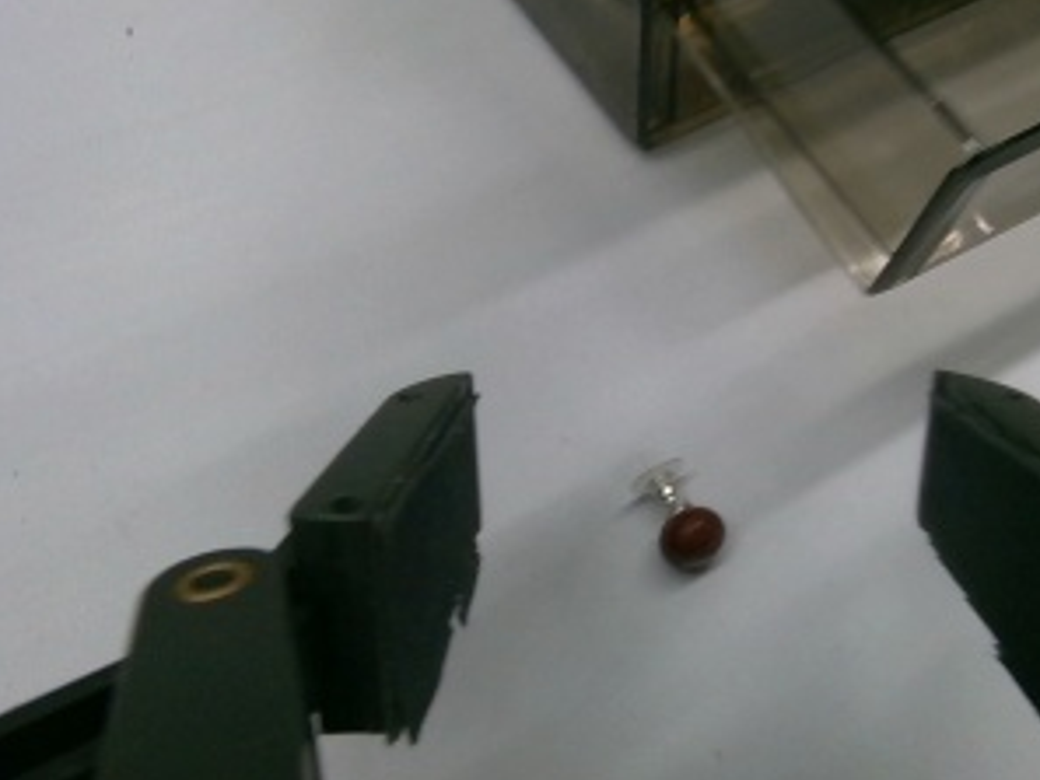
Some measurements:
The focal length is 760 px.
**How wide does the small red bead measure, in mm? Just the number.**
11

